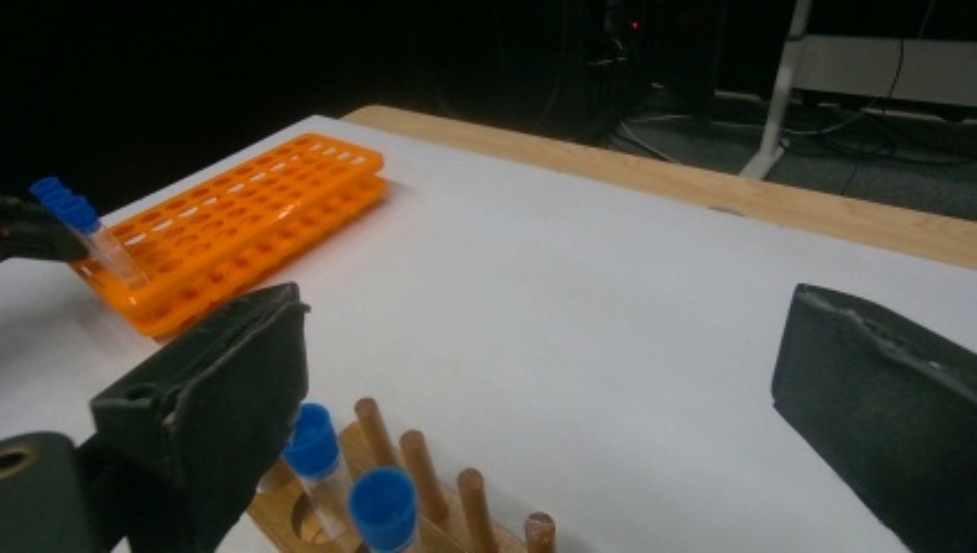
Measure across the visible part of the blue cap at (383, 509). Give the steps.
True size: about 1.6 cm
Opposite edges: (349, 509), (415, 509)
Apparent size = 415 - 349 = 66 px
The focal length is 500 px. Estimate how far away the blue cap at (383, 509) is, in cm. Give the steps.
Distance from the camera = focal length * true size / apparent size = 500 * 1.6 / 66 = 12.1 cm
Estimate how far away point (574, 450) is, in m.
0.263
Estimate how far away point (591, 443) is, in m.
0.264
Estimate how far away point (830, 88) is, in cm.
143.9
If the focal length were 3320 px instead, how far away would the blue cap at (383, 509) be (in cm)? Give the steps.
Distance from the camera = focal length * true size / apparent size = 3320 * 1.6 / 66 = 80.5 cm
